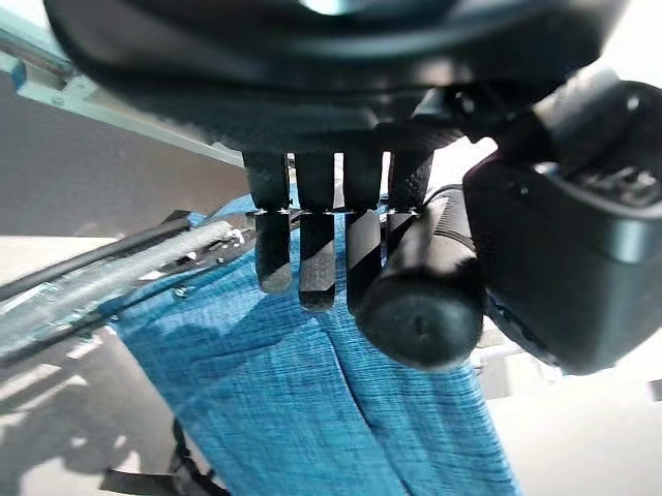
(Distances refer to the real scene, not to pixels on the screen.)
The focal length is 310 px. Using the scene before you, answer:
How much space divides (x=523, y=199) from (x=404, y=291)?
46mm

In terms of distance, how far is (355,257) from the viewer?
0.133 meters

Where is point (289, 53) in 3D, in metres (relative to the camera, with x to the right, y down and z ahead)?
(-0.009, -0.031, 0.047)

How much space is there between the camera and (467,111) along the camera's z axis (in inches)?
2.66

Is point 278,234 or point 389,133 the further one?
point 278,234

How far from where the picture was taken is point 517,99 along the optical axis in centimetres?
5.8

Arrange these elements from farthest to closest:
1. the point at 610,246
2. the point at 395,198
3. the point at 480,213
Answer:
the point at 395,198, the point at 480,213, the point at 610,246

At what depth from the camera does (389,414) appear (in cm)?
25.7

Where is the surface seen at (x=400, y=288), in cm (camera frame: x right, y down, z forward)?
(1.8, 0.9, 10.0)

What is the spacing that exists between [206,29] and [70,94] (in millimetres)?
431

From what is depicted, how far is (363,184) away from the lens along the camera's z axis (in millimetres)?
123

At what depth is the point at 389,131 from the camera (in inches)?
3.02

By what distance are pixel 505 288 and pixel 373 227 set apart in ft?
0.209

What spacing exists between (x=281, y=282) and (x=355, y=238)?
0.037m

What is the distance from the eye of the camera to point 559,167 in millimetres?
56

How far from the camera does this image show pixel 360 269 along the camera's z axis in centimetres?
13.1

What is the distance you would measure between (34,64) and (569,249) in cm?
44.7

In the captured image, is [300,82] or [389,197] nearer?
[300,82]

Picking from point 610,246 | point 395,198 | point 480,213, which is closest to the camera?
point 610,246

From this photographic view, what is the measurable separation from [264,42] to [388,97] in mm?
23

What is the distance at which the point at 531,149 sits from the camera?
6.0 cm

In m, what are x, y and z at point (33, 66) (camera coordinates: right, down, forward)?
(-0.298, -0.184, 0.292)

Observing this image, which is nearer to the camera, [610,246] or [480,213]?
[610,246]
